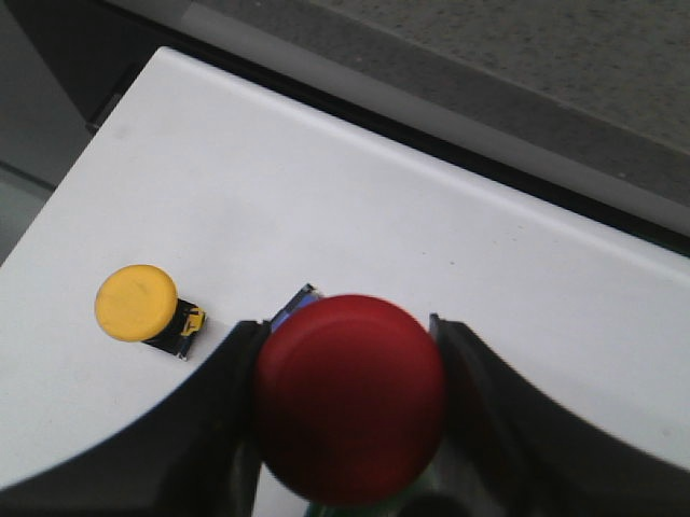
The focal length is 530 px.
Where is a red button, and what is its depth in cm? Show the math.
Position in the image: (350, 388)
Edge pixels: (254, 400), (444, 400)
Span in pixels = 444 − 254 = 190 px
Actual span ≈ 3.7 cm
Depth = focal length × actual span ÷ span in pixels = 530 × 3.7 ÷ 190 = 10.3 cm
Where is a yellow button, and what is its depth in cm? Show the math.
Position in the image: (137, 296)
Edge pixels: (136, 265), (136, 340)
Span in pixels = 340 − 265 = 75 px
Actual span ≈ 3.6 cm
Depth = focal length × actual span ÷ span in pixels = 530 × 3.6 ÷ 75 = 25.4 cm
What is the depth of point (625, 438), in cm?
31.0
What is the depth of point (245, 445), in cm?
9.7
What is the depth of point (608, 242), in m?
0.354
